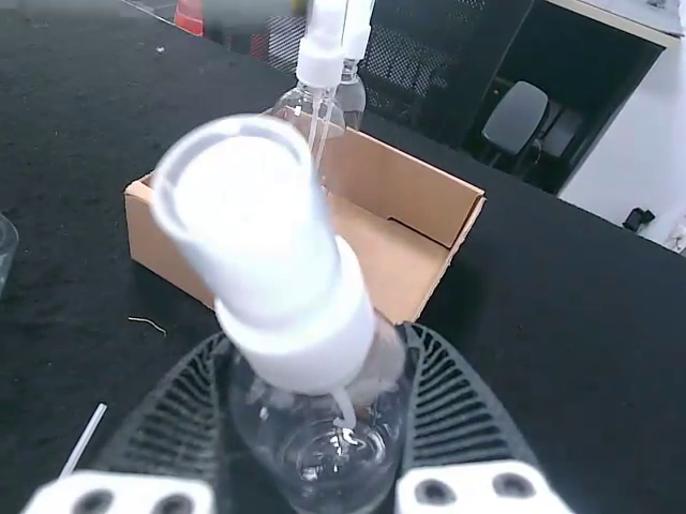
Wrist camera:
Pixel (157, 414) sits 90 mm from the camera.
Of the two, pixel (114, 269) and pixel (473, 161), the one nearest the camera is pixel (114, 269).
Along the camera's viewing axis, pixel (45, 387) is 212 mm out.
